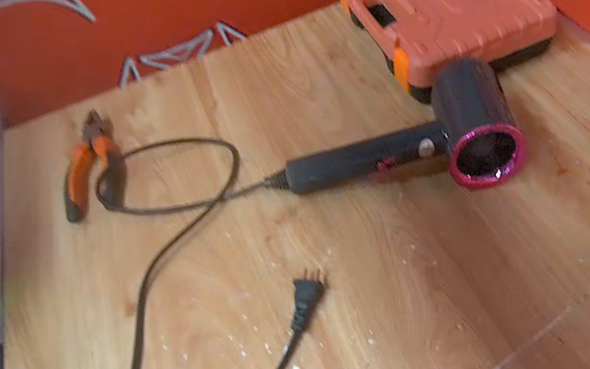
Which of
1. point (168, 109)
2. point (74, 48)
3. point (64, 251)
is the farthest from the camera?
point (74, 48)

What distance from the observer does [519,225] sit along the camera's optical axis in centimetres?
43.3

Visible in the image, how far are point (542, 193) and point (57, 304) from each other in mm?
486

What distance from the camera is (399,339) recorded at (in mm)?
393

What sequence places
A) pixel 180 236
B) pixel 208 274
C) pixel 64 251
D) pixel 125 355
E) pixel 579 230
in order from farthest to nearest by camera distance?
1. pixel 64 251
2. pixel 180 236
3. pixel 208 274
4. pixel 125 355
5. pixel 579 230

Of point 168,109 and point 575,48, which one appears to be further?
point 168,109

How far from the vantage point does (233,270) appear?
487 mm

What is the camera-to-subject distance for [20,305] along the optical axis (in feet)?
1.721

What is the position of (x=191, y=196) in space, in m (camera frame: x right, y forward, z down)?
(-0.107, 0.567, 0.016)

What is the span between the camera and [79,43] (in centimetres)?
74.5

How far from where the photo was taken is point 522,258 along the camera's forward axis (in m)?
0.410

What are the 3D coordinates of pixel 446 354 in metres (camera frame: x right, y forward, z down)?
(0.124, 0.372, 0.130)

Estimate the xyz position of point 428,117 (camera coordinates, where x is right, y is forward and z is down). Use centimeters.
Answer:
(15.7, 56.0, -7.1)

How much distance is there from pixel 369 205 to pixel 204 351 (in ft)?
0.667

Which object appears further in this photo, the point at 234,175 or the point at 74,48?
the point at 74,48

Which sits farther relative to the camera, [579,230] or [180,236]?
[180,236]

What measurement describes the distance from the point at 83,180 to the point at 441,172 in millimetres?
402

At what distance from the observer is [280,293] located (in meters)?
0.455

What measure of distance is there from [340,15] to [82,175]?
0.397 m

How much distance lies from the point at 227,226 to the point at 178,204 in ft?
0.231

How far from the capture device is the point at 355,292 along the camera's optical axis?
0.434m

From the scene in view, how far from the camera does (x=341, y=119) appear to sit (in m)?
0.593

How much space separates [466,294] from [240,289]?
0.691ft
